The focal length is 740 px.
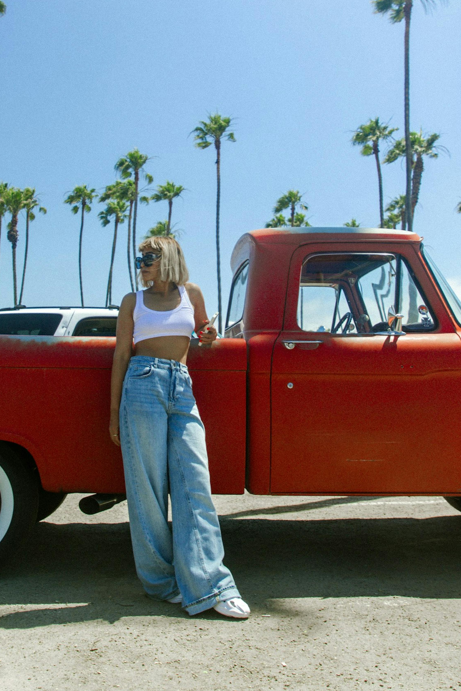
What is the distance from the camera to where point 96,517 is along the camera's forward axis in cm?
624

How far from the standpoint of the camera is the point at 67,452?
161 inches

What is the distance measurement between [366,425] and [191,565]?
1.20m

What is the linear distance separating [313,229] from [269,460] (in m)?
1.39

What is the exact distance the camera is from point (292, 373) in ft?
13.6

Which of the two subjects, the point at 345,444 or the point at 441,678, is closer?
the point at 441,678

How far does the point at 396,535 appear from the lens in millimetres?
5506

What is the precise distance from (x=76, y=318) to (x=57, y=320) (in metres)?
0.21

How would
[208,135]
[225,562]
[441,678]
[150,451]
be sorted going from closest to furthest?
1. [441,678]
2. [150,451]
3. [225,562]
4. [208,135]

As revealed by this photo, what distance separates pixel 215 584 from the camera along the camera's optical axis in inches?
146

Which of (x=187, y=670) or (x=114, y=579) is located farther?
(x=114, y=579)

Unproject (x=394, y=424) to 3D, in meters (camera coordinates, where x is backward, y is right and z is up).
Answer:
(-4.14, 0.90, -0.43)

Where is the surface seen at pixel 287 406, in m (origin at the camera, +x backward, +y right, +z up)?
(-4.13, 0.31, -0.33)

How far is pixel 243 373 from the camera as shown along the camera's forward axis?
4.13m

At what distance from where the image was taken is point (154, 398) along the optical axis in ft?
12.5

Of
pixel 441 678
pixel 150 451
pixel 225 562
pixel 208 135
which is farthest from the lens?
pixel 208 135

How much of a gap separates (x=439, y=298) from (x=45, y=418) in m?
2.36

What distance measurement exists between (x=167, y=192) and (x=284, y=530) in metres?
49.9

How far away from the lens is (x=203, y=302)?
164 inches

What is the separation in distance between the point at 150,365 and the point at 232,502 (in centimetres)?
343

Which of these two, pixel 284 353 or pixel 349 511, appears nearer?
pixel 284 353

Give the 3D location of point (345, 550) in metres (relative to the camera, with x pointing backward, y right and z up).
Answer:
(-4.98, 0.74, -1.32)

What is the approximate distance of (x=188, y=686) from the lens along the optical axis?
289 centimetres
